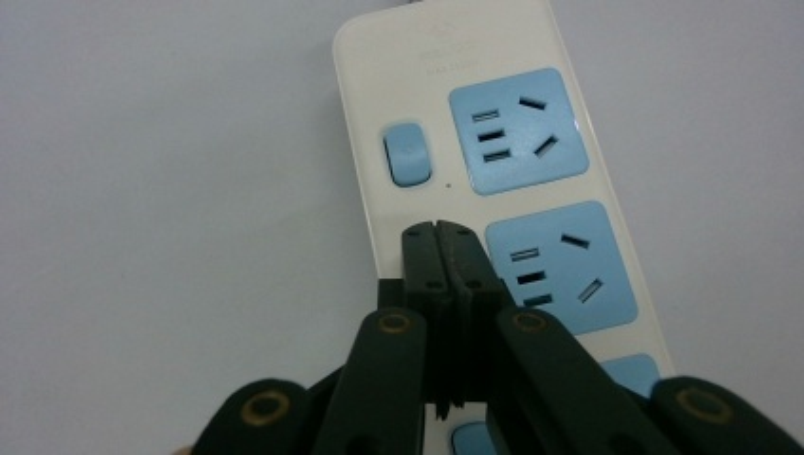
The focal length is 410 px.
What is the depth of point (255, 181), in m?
0.152
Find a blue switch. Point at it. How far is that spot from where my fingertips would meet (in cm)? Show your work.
Where the fingertips would meet: pixel (439, 251), depth ≈ 11.2 cm
Blue switch: pixel (406, 145), depth ≈ 11.9 cm
Forward = object depth - fingertip depth = 11.9 - 11.2 = 0.7 cm
Right of the fingertips ≈ -0.9 cm
Down from the fingertips ≈ -3.0 cm
Total distance = √(forward² + right² + down²) = √(0.7² + (-0.9)² + (-3.0)²) = 3.2 cm
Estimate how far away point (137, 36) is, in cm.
16.7
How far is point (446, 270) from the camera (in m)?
0.082
